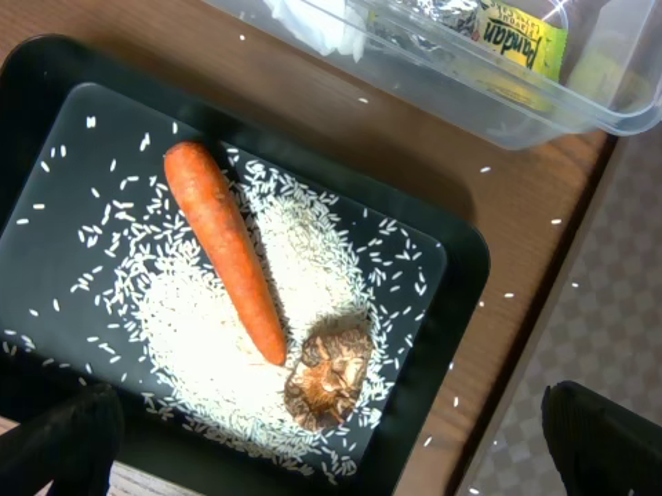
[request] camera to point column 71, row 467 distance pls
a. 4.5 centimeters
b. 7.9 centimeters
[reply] b
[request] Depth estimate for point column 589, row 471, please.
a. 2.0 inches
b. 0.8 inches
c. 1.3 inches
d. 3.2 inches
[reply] d
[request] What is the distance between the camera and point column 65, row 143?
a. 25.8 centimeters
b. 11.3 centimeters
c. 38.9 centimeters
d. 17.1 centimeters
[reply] a
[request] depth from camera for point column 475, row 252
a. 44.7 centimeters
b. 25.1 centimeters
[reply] b
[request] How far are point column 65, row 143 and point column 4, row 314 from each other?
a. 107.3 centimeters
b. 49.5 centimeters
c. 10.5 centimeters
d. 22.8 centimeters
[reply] c
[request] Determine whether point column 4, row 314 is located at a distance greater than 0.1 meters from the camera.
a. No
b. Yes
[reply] b
